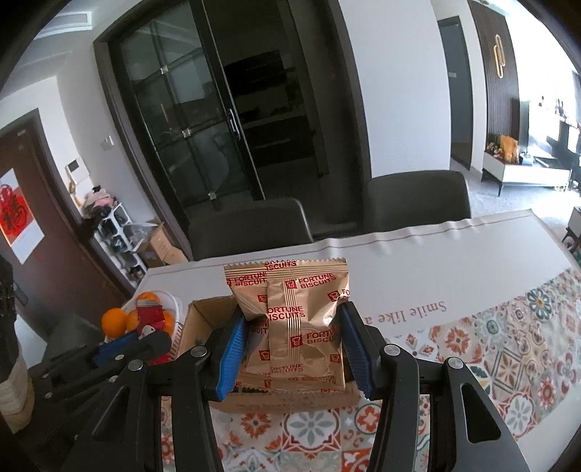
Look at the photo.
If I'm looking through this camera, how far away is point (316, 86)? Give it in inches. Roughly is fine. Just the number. 44
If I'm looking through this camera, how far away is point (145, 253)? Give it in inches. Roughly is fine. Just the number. 60
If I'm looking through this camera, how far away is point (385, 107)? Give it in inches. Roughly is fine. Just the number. 39
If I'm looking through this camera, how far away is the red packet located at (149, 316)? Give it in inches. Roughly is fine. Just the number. 5
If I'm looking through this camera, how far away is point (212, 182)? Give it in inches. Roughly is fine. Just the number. 57
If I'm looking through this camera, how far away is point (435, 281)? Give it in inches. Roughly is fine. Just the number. 16
